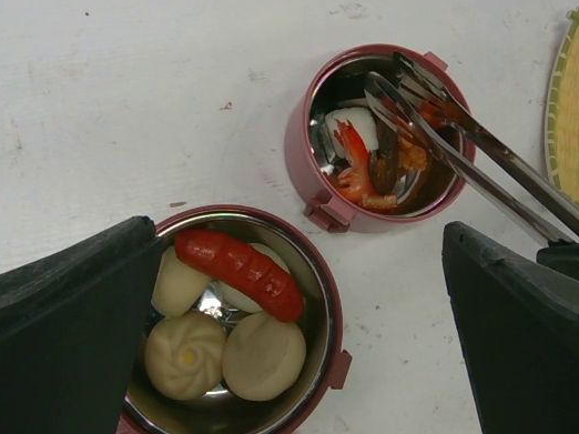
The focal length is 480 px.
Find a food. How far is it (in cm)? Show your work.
Location: (266, 347)
Opposite edges: (248, 398), (277, 320)
Size in pixels = sqrt((277 - 248)^2 + (398 - 320)^2) = 83 px
Real size ≈ 5.1 cm
Depth = focal length * real size / size in pixels = 480 * 5.1 / 83 = 29.5 cm
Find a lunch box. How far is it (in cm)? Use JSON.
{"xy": [433, 189], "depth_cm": 40.5}
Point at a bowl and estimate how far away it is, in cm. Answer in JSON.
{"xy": [318, 379], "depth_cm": 29.3}
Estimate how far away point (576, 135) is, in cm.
49.2
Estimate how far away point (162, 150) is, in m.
0.387
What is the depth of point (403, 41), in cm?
47.1
